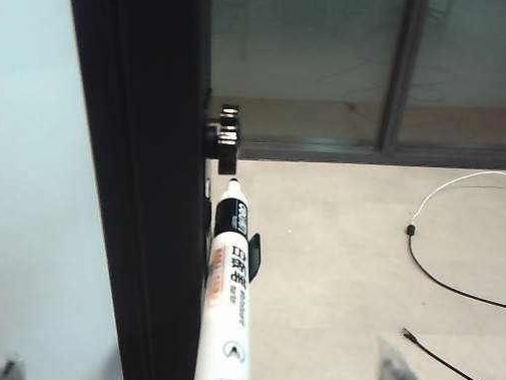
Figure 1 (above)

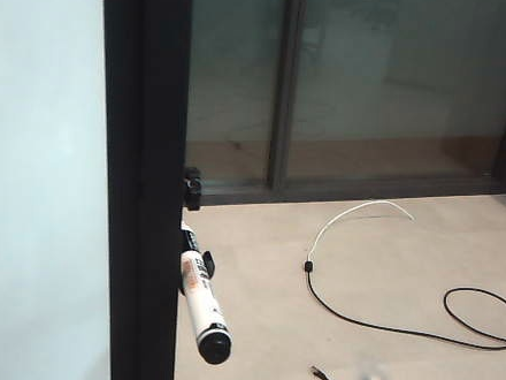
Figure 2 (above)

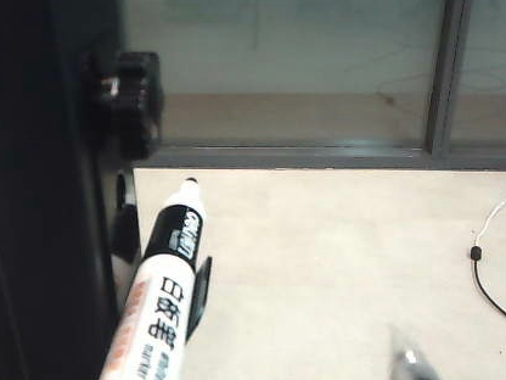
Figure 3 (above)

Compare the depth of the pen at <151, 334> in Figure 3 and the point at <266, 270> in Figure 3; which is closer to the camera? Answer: pen at <151, 334> in Figure 3
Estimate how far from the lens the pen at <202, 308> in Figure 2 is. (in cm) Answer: 25
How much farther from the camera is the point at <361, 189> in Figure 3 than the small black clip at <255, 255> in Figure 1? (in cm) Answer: 163
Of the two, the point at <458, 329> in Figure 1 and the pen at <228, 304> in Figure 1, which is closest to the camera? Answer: pen at <228, 304> in Figure 1
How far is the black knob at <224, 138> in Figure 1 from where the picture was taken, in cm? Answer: 14
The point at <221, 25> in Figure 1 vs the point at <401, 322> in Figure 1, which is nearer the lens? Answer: point at <401, 322> in Figure 1
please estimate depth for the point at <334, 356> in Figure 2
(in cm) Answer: 143
